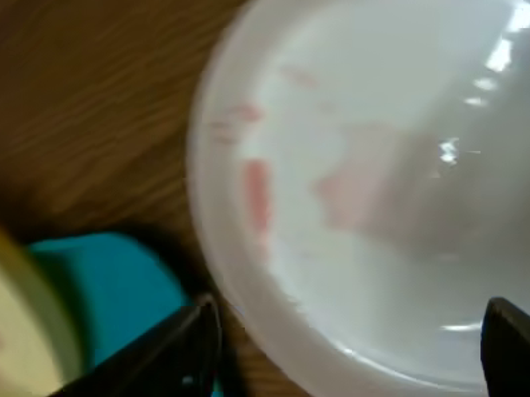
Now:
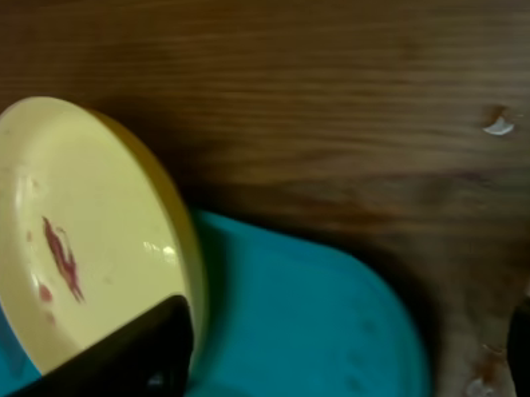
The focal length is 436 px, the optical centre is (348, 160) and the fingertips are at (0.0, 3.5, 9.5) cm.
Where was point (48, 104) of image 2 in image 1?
out of view
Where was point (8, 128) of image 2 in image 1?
out of view
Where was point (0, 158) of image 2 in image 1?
out of view
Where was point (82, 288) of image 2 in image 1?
out of view
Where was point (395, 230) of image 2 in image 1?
[148, 202]
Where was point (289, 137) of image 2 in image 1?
[67, 161]
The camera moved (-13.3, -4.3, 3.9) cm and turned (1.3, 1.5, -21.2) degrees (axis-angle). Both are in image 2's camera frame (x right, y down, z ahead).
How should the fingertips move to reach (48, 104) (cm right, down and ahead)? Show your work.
Match in image 1: out of view, so can't triangulate
Depth by eye ≈ 23.2 cm
Right of the camera = (x − centre x) × depth / focal length = (48 − 348) × 23.2 / 436 = -16.0 cm
Down from the camera = (y − centre y) × depth / focal length = (104 − 160) × 23.2 / 436 = -3.0 cm
From the fingertips = (right, down, depth) − fingertips = (-16.0, -3.0, 23.2) − (0.0, 3.5, 9.5) = (-16.0, -6.5, 13.7) cm
If I closed now, would that point be between the fingertips? no
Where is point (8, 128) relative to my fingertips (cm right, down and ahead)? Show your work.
Match in image 1: out of view, so can't triangulate
Depth by eye ≈ 24.7 cm
Right of the camera ≈ -19.5 cm
Down from the camera ≈ -1.8 cm
From the fingertips = (right, down, depth) − fingertips = (-19.5, -1.8, 24.7) − (0.0, 3.5, 9.5) = (-19.5, -5.3, 15.2) cm
If I closed now, would that point be between the fingertips? no
